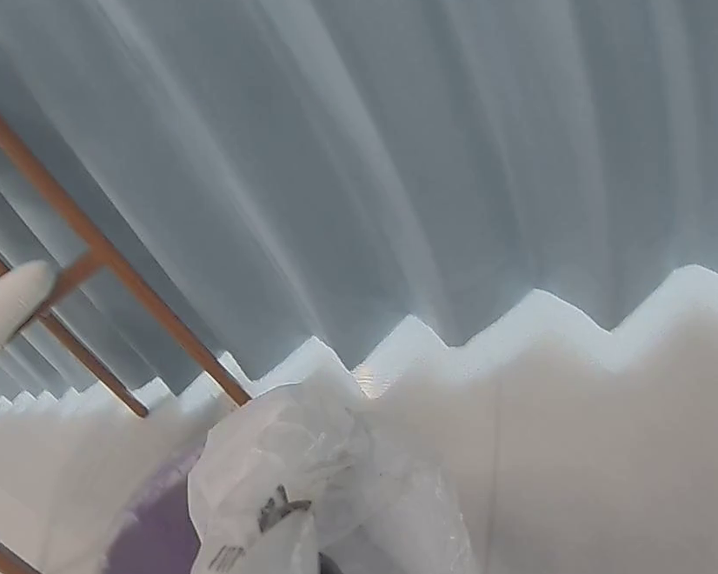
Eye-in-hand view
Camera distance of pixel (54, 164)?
55.2 cm
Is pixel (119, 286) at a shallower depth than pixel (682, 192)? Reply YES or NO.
NO
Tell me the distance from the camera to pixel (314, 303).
63.2 cm
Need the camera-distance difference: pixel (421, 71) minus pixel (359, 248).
-18.1 cm
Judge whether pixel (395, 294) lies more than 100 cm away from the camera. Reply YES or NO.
NO
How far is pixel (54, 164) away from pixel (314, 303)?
43.4 cm
